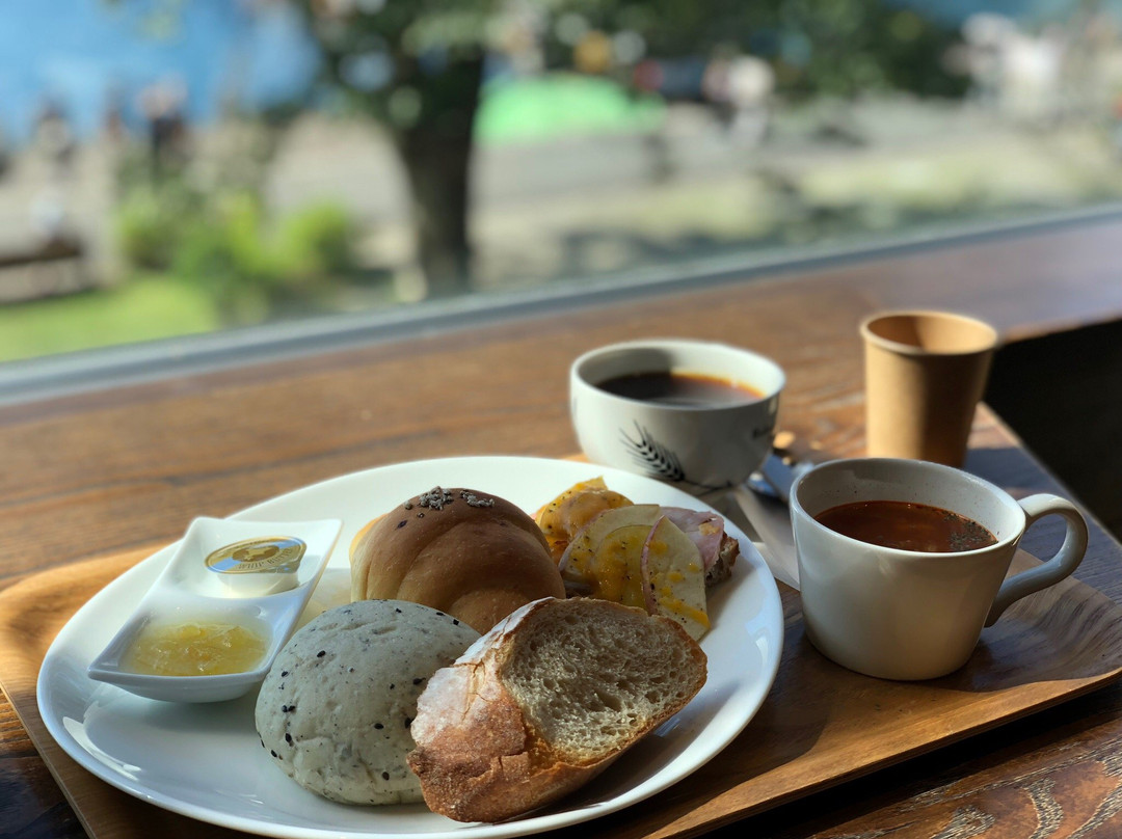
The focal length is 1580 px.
Input: How wide does the hand have to open to take the white mug at pixel (912, 584) in centimetres? Just the number.
Output: 7.9
Input: how wide the round bread roll at pixel (355, 697) is in centimetres? Just the number.
Output: 7.1
Input: I'd like the distance from the camera to the glazed bun at pixel (456, 557). (Unit: centimetres) Just the number.
Output: 58.3
Input: the depth at the sliced baguette in centimetres? Just the number.
Output: 52.4
Input: From this photo, how wide is the brown paper cup in centimetres? Just the number.
Output: 7.0
